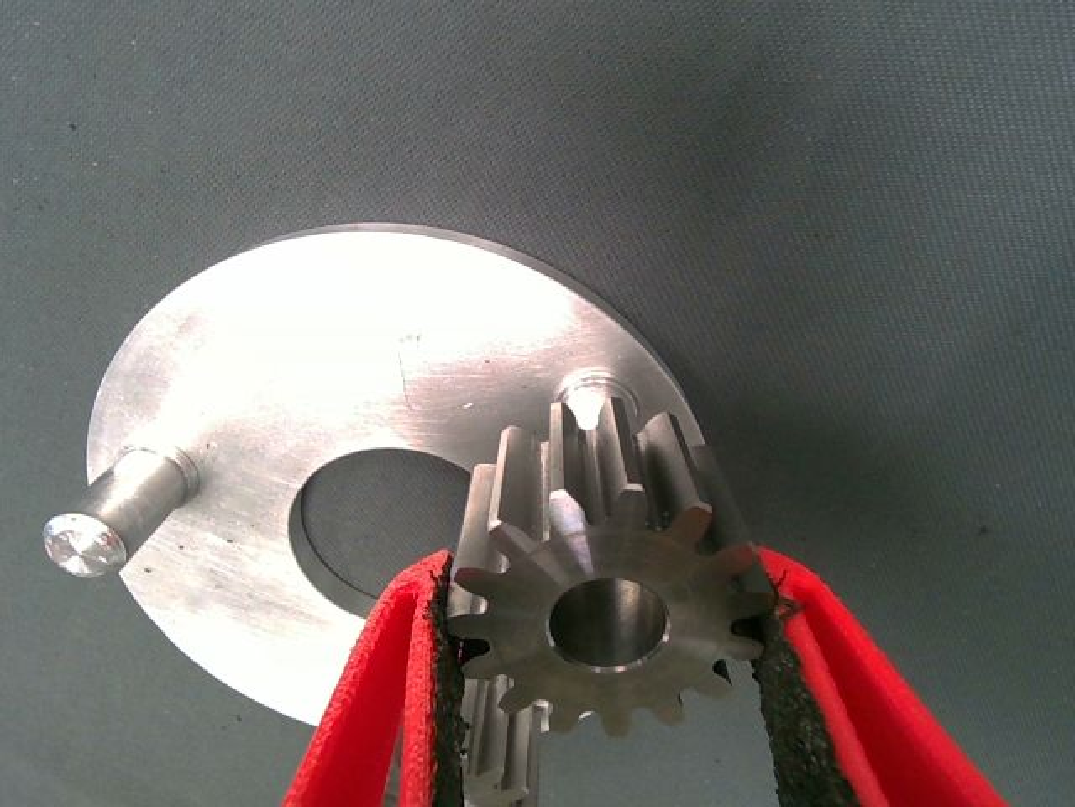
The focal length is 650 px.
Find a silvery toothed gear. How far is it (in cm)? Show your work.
Pixel: (603, 614)
Edge pixels: (525, 431), (658, 717)
Apparent span = √((658 - 525)² + (717 - 431)²) = 315 px
Actual span ≈ 4.4 cm
Distance from the camera = focal length × actual span / apparent span = 650 × 4.4 / 315 = 9.1 cm
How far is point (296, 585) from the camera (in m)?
0.147
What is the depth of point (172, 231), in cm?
11.7
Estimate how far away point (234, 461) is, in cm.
13.1
